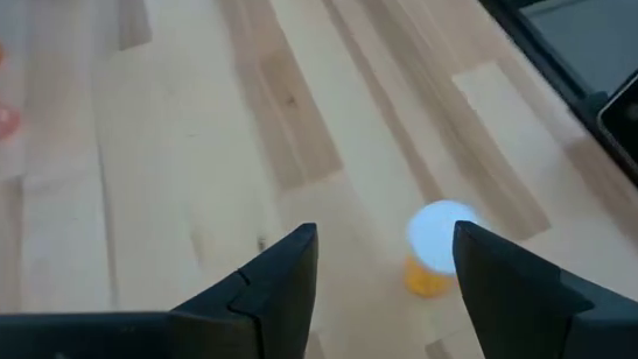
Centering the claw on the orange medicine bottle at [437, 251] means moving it 2 centimetres right and 1 centimetre down.
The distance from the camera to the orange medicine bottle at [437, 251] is 13 centimetres.
